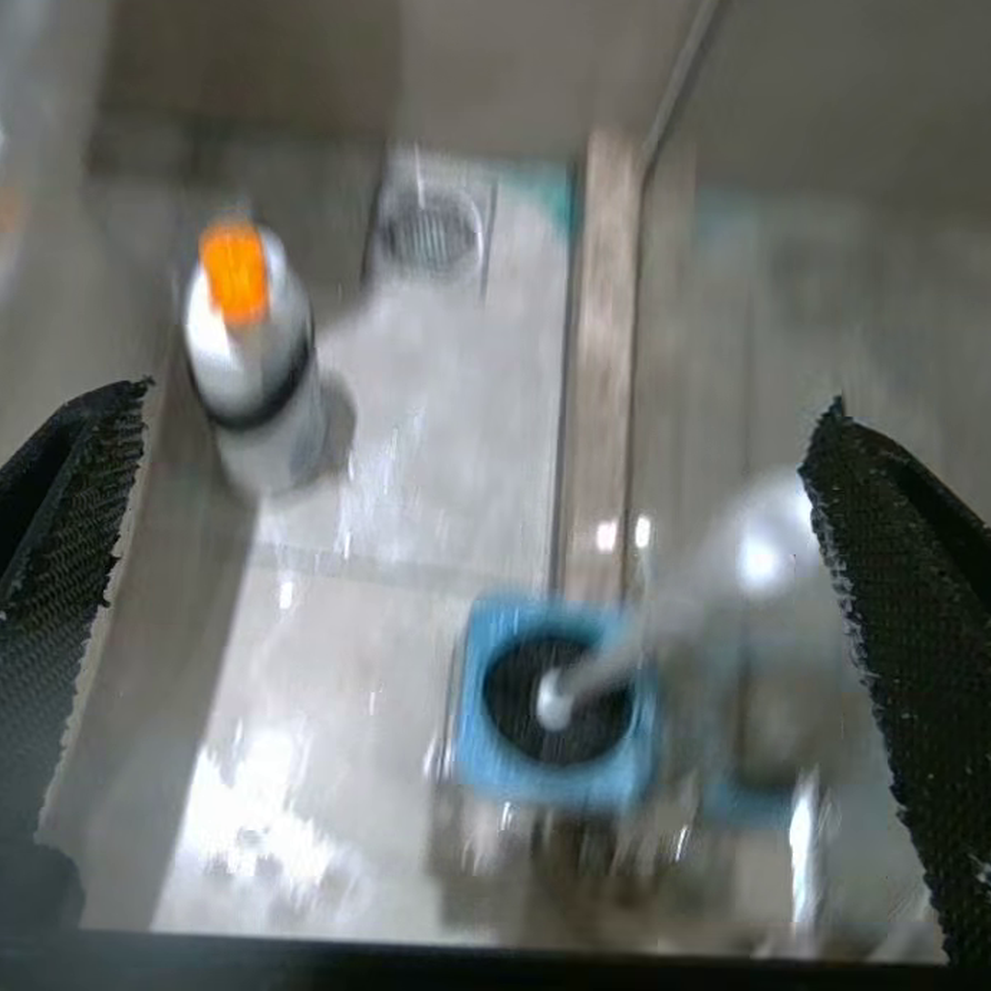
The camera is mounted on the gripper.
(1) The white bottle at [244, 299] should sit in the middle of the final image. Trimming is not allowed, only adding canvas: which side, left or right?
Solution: Left
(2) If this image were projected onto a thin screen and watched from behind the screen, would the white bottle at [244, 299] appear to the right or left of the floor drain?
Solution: Right
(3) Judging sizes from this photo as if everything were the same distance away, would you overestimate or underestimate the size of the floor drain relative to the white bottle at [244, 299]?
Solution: Underestimate
